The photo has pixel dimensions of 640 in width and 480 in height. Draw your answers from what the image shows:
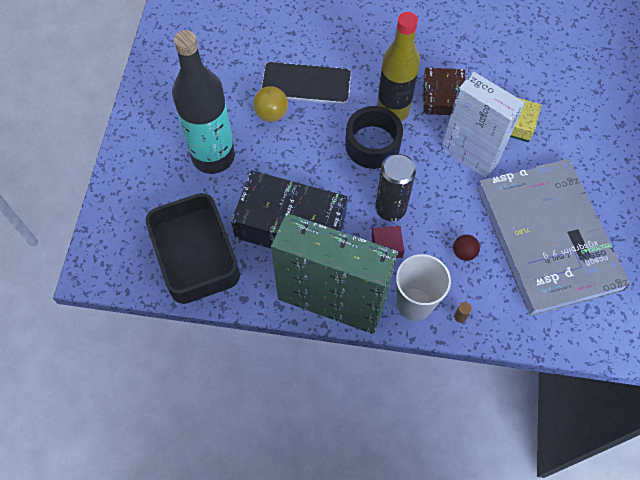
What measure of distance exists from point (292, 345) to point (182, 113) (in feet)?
3.684

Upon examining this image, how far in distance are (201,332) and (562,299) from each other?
1.232 m

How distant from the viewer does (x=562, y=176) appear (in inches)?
48.45

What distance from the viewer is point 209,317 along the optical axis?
3.779ft

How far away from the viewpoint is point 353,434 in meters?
2.007

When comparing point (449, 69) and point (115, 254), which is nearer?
point (115, 254)

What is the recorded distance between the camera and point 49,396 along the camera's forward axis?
2046mm

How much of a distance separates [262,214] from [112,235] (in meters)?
0.259

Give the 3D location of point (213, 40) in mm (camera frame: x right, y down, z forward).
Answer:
(-199, -374, 1380)

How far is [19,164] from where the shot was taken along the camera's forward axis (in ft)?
7.736

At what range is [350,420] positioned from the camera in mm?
2023

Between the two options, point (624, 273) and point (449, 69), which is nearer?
point (624, 273)

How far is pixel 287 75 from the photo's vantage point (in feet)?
4.388

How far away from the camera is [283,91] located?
1.323 meters

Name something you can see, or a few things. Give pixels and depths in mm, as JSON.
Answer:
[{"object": "book", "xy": [551, 237], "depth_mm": 1183}]

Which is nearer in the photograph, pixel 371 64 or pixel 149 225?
pixel 149 225

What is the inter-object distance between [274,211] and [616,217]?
570 mm

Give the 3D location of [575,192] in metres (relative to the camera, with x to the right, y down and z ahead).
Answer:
(0.422, -0.079, 1.218)
